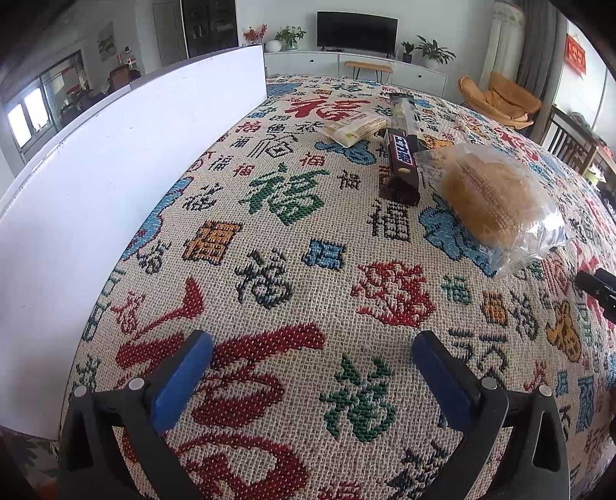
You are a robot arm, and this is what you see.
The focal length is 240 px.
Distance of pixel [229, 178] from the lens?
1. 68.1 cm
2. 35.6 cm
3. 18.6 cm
3.

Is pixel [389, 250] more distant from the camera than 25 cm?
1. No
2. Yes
1.

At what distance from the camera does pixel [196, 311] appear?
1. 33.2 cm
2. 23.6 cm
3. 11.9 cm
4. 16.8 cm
3.

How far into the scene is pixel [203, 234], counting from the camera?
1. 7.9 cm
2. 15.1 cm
2.

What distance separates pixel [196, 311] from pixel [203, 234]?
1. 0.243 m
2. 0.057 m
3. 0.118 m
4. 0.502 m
2.

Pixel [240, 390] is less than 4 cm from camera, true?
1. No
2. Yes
1.

